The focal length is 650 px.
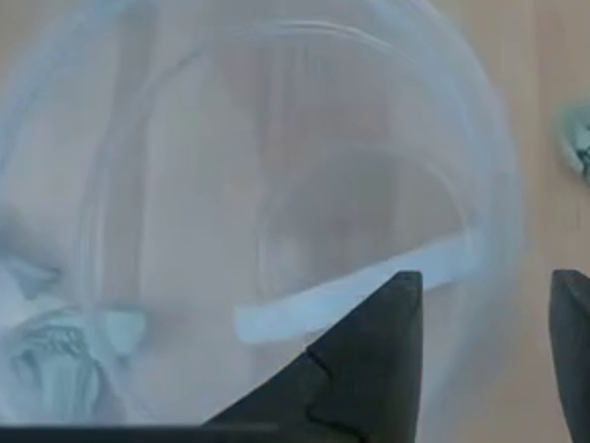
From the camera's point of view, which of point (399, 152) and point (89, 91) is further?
point (89, 91)

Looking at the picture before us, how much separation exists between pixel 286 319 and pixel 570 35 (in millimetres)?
119

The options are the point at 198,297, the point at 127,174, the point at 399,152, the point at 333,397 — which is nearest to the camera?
the point at 333,397

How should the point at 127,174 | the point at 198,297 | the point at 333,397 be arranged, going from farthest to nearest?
the point at 127,174, the point at 198,297, the point at 333,397

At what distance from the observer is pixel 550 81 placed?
17.8 cm

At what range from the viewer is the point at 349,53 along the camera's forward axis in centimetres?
20.8

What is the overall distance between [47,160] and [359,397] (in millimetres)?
217

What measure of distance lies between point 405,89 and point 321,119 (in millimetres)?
29

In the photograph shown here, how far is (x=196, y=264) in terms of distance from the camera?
8.74 inches

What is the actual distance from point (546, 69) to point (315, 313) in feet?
0.324

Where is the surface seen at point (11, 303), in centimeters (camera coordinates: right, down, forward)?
(-9.2, 2.6, 24.1)

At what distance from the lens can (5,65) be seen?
274mm

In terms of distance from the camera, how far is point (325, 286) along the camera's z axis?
199 mm

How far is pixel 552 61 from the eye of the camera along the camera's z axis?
0.585 ft

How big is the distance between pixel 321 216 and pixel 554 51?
0.283 feet

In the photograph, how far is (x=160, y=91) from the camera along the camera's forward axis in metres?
0.239

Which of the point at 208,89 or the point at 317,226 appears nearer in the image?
the point at 317,226

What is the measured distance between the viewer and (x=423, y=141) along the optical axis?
0.194m

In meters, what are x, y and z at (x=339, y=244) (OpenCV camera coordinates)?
(0.014, 0.007, 0.201)

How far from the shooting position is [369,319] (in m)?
0.085

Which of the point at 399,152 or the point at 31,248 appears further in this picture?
the point at 31,248

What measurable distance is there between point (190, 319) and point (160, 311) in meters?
0.012

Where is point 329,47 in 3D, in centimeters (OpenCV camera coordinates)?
(1.2, -5.7, 21.2)
